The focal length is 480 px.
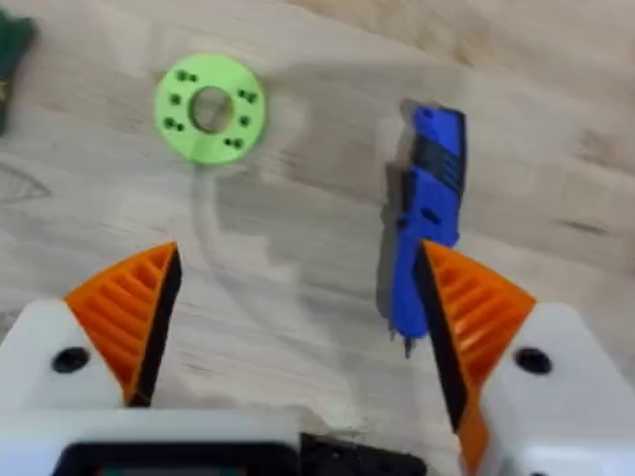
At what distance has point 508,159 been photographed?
1.451 feet

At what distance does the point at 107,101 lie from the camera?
0.390 meters

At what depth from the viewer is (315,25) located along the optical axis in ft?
1.296

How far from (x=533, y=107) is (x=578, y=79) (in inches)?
1.75

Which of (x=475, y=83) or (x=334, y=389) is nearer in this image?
(x=475, y=83)

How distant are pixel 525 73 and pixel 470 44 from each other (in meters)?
0.056

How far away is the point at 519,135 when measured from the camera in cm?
43.8

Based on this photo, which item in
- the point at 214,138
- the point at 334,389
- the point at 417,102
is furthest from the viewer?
the point at 334,389

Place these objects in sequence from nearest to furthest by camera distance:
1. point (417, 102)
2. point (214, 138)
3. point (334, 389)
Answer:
point (214, 138), point (417, 102), point (334, 389)

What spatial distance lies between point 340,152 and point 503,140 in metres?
0.145

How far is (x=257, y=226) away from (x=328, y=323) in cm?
11.6

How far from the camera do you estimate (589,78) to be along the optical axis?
433mm

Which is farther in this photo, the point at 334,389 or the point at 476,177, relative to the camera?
the point at 334,389

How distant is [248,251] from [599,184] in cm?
32.7

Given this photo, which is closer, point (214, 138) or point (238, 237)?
point (214, 138)

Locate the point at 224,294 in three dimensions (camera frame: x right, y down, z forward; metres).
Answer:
(-0.087, 0.052, 0.444)

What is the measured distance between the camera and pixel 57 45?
0.375m

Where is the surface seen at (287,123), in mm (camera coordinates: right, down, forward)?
(-26, -98, 412)

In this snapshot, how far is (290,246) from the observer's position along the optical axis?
44.0cm

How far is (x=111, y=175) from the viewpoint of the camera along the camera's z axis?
405 mm

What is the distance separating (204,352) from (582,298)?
36.9 centimetres

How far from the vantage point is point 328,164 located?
0.425 metres

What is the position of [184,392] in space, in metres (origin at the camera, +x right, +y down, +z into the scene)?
(-0.129, 0.150, 0.466)
